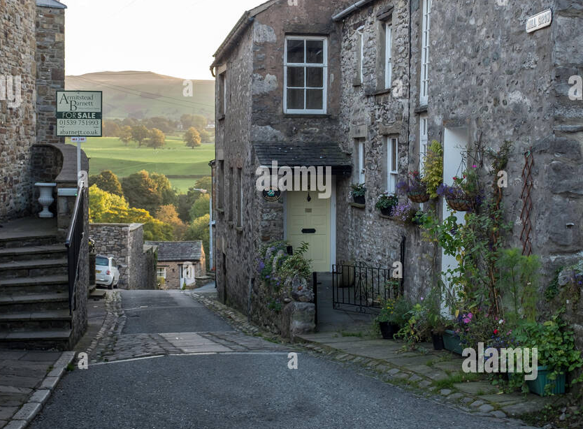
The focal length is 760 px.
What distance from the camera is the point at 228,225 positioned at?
68.8 feet

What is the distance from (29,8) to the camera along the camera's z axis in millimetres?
17316

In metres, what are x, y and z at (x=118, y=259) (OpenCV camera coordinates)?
(-8.53, 2.22, 37.69)

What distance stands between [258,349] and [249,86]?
25.4 feet

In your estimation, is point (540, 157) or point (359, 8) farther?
point (359, 8)

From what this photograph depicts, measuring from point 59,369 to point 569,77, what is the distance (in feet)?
20.4

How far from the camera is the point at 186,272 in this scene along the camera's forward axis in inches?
1909

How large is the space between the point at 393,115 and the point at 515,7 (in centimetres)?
610

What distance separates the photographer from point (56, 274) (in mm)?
11317

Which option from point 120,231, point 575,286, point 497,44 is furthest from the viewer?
point 120,231

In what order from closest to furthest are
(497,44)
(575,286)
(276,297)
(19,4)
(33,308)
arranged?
(575,286) → (497,44) → (33,308) → (276,297) → (19,4)

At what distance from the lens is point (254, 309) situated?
16195 millimetres

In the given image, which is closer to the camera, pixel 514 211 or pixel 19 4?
pixel 514 211

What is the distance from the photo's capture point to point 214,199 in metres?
27.1

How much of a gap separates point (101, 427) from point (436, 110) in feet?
21.6

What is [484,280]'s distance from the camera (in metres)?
8.64

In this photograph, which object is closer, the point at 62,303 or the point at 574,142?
the point at 574,142

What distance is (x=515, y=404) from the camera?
6835 millimetres

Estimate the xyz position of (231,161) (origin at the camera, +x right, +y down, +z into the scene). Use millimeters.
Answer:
(-1614, -1409, 20391)

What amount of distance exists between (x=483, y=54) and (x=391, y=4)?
216 inches

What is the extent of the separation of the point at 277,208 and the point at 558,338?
31.7 ft

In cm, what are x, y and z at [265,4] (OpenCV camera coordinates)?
(-55, -456, 1657)

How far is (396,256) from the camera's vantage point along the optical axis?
44.6 feet
